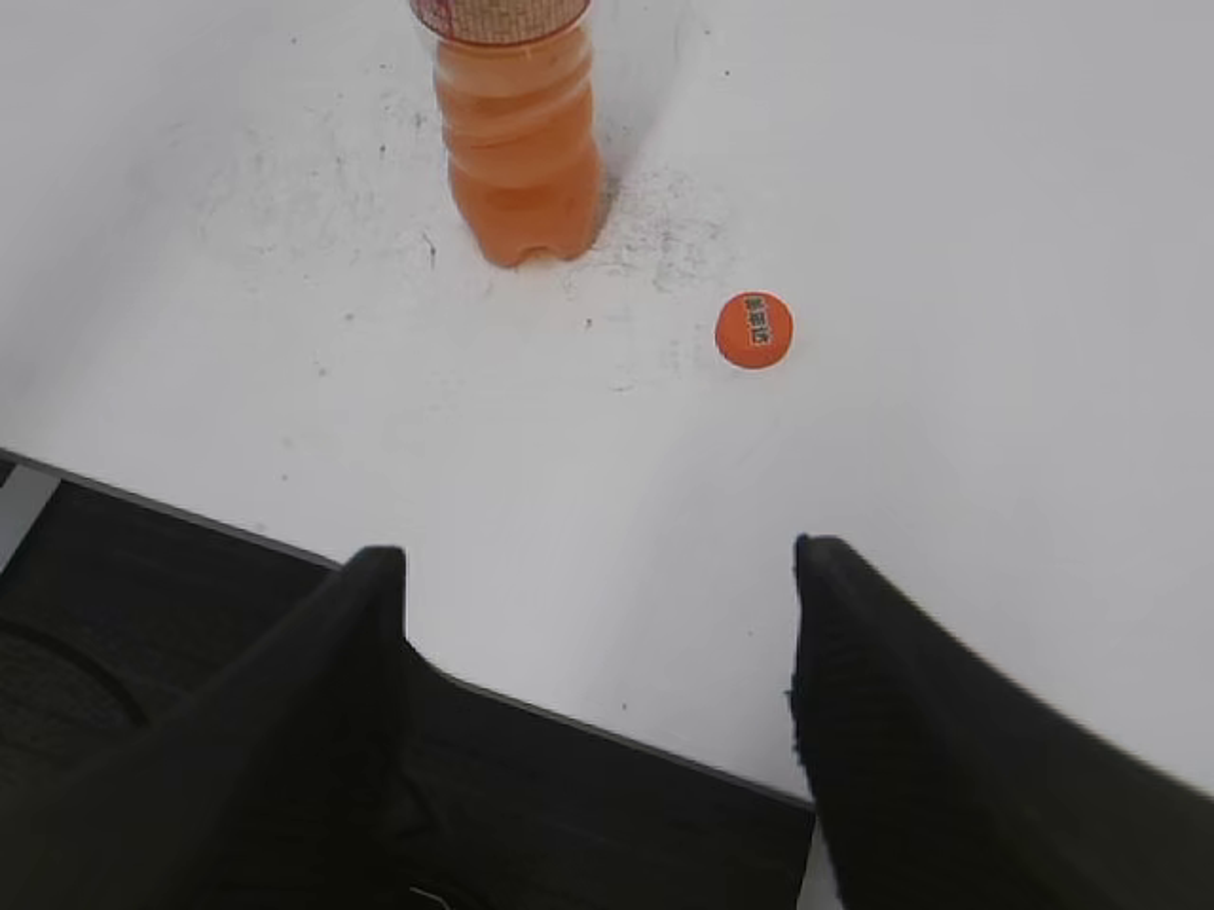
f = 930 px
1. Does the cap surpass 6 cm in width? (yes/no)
No
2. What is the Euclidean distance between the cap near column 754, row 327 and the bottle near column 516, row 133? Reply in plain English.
Just about 11 cm.
